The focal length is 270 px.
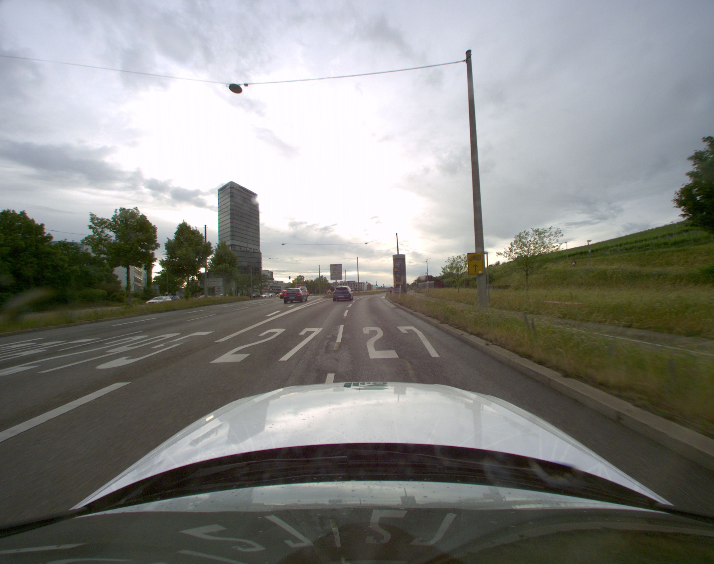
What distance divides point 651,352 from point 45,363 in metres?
11.9

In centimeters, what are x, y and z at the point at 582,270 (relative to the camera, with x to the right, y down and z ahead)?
(2706, -120, 3274)

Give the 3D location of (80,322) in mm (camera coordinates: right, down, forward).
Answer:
(-15939, 2375, 15133)

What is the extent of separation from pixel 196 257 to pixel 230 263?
1470cm

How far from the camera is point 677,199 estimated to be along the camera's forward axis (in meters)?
9.80

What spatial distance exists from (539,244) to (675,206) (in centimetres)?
869

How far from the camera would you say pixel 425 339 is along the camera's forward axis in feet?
24.2

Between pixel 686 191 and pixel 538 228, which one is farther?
pixel 538 228

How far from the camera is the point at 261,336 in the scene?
813 cm

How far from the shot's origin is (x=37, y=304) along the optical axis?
35408 mm

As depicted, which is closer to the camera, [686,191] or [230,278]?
[686,191]

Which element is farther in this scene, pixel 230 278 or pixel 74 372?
pixel 230 278

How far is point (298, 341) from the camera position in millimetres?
7331

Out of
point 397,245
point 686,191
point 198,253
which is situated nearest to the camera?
point 686,191

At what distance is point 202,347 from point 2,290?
49.2m

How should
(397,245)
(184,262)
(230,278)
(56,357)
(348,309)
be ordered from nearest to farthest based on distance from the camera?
(56,357) → (348,309) → (184,262) → (230,278) → (397,245)

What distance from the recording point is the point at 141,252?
20725mm

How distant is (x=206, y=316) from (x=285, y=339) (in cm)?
1112

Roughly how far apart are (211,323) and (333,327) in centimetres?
633

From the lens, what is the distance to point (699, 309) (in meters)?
8.46

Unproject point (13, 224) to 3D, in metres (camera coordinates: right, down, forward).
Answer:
(-47.03, -7.45, 36.10)

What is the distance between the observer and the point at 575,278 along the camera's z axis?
3162 centimetres

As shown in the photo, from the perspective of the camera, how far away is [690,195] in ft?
31.0
